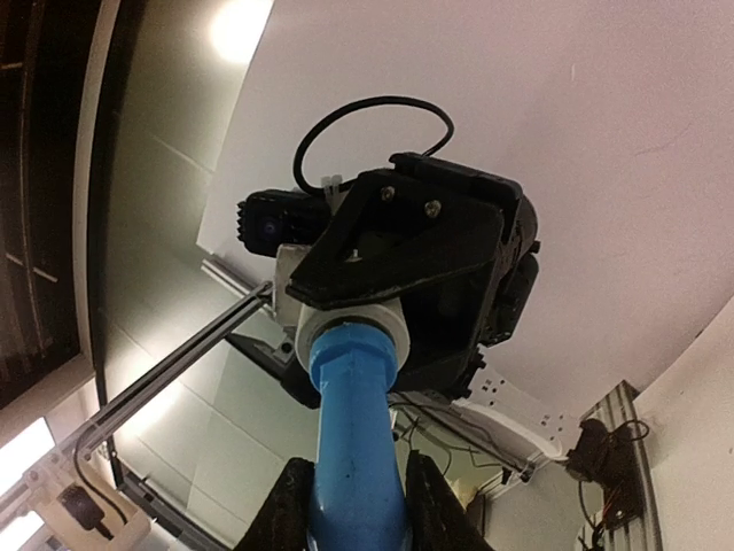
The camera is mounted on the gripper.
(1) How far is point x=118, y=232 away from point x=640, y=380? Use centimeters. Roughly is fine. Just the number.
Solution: 196
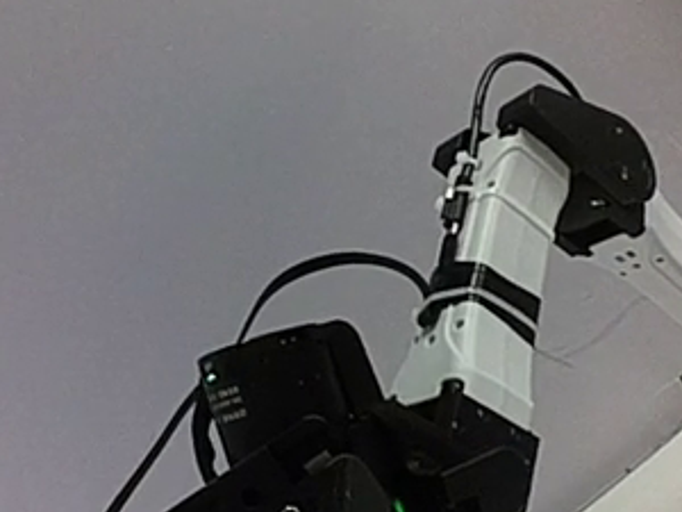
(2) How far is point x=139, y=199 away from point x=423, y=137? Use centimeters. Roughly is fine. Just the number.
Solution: 29
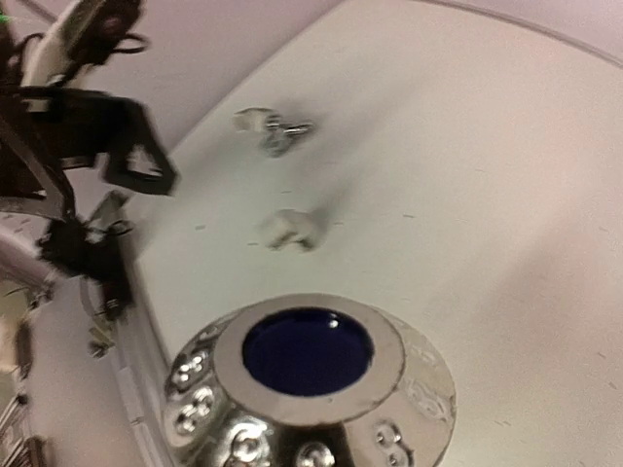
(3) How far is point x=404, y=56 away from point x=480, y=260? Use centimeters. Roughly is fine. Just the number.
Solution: 35
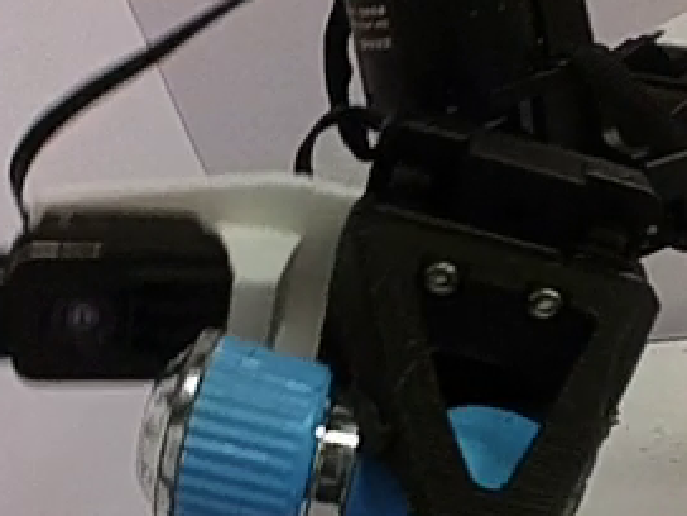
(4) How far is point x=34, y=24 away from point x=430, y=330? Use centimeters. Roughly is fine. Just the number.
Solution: 71
